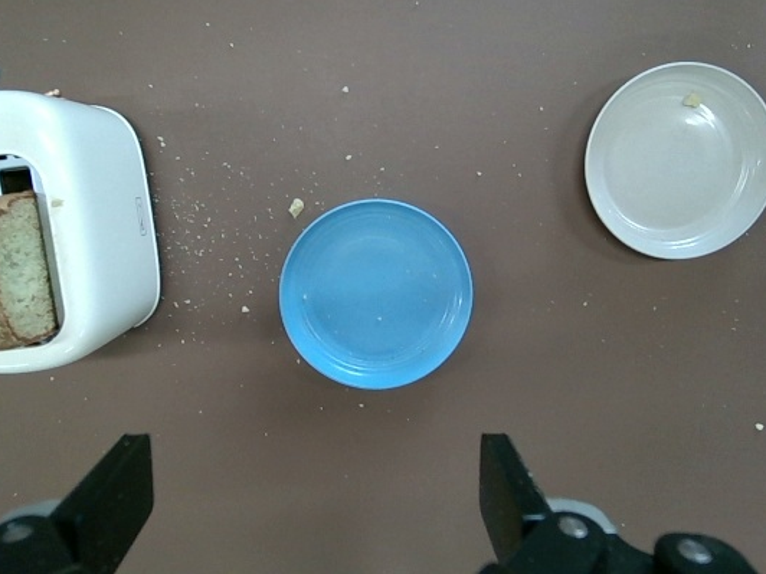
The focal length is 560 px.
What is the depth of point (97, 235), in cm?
45.0
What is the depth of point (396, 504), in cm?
61.9
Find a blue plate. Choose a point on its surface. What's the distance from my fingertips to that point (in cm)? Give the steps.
Where the fingertips would meet: at (318, 445), depth ≈ 16.4 cm
Blue plate: at (375, 297), depth ≈ 59.0 cm
Ahead = object depth - fingertip depth = 59.0 - 16.4 = 42.6 cm
Right of the fingertips ≈ 3.3 cm
Down from the fingertips ≈ 0.3 cm
Straight-line distance = √(ahead² + right² + down²) = √(42.6² + 3.3² + 0.3²) = 42.7 cm
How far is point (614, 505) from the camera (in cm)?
62.0
